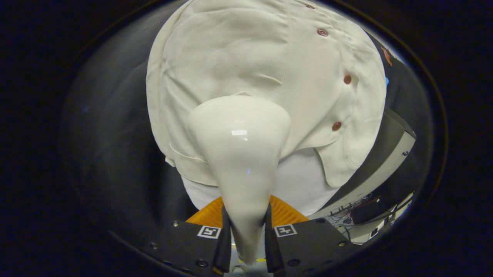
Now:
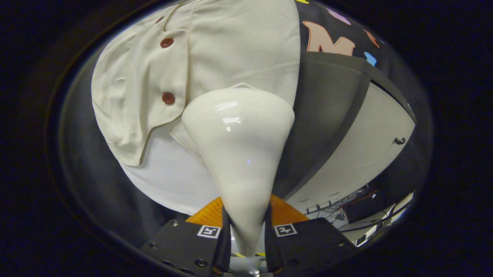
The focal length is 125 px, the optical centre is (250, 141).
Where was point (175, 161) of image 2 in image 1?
[309, 167]
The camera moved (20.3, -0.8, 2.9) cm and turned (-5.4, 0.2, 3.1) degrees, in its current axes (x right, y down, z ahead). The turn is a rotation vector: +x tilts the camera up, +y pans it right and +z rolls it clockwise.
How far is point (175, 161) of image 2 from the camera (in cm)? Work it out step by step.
Same point in image 1: (309, 167)
Lens distortion: too large to triangulate
Estimated depth: about 15.3 cm
